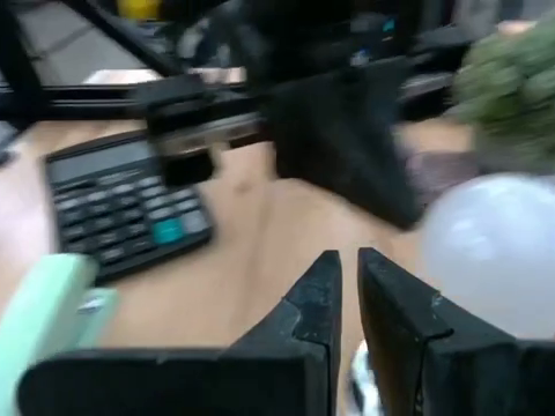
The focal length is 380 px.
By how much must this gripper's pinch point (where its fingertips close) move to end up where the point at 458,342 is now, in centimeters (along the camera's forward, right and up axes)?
(-5.2, 0.7, -0.3)

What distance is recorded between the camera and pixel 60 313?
0.744 ft

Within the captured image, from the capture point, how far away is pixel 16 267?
317 millimetres

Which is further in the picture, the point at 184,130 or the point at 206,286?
the point at 206,286

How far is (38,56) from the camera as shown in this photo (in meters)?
0.493

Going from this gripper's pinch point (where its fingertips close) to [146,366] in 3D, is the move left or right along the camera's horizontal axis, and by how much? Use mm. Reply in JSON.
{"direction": "left", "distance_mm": 33}

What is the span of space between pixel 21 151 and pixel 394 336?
20.10 inches

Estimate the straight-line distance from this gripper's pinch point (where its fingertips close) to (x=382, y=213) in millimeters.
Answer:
63

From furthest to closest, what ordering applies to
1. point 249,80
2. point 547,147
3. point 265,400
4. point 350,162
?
point 547,147
point 249,80
point 350,162
point 265,400

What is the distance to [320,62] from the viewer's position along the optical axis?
0.599ft

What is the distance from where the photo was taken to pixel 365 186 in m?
0.163

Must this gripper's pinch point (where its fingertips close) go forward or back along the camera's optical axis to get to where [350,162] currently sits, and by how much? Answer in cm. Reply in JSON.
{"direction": "forward", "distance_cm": 5.6}

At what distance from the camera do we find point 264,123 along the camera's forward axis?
0.602 feet

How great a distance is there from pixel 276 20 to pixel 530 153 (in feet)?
0.782

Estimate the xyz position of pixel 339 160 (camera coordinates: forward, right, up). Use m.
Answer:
(0.169, 0.028, 0.022)

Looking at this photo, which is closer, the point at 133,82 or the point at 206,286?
the point at 206,286

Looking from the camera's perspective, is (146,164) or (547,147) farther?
(146,164)

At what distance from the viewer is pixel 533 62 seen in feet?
0.882

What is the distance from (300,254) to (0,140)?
0.410 meters

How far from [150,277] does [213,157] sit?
140 millimetres

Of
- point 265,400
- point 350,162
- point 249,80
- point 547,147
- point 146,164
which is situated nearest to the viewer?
point 265,400

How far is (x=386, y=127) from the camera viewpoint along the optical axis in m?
0.174

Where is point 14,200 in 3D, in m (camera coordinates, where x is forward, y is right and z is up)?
(0.388, -0.254, 0.007)

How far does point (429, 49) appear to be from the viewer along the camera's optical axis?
0.199 meters

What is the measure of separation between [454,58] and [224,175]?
0.253 metres

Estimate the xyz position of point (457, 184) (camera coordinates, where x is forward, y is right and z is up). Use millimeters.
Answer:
(304, 152, 20)

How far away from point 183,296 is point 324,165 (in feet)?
0.524
